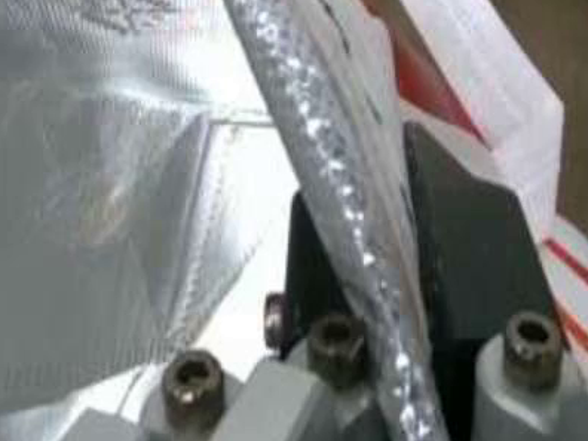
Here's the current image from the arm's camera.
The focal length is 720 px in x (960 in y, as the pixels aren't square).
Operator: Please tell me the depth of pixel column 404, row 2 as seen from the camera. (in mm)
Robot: 205
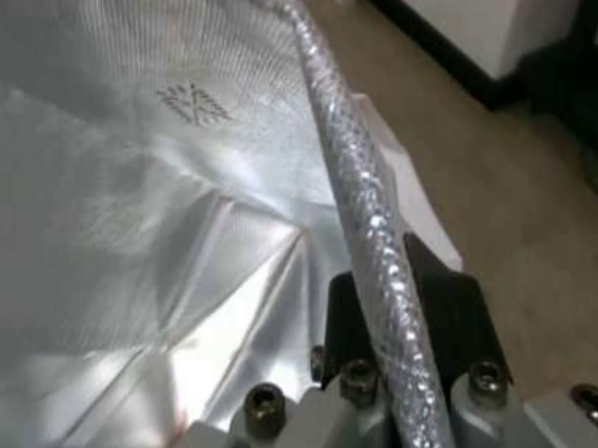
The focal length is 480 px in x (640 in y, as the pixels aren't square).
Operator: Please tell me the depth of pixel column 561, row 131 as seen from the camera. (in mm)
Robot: 959
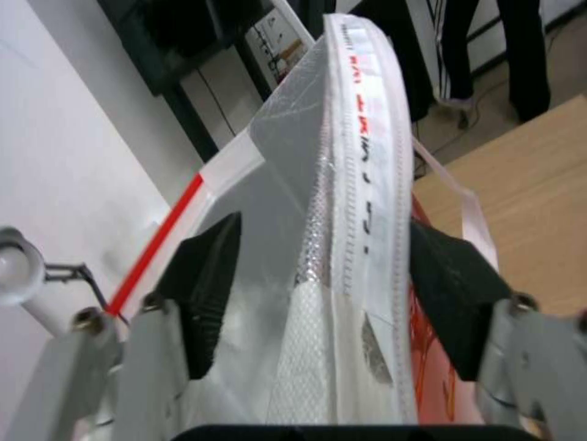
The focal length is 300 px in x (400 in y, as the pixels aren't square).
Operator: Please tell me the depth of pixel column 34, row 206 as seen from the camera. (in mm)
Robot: 929
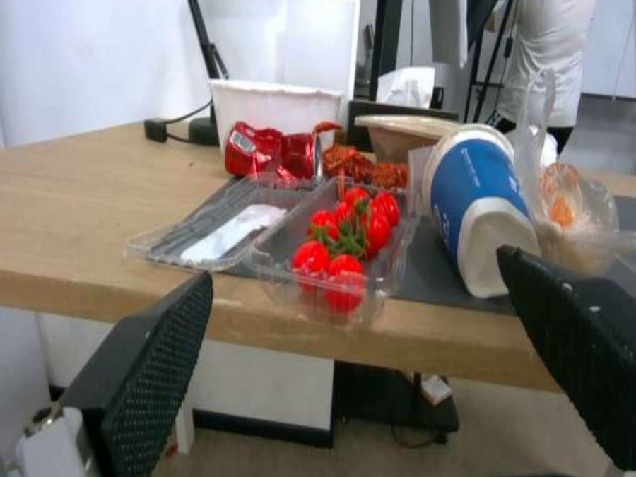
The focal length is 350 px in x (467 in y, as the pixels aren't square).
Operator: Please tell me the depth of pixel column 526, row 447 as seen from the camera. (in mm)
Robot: 1123
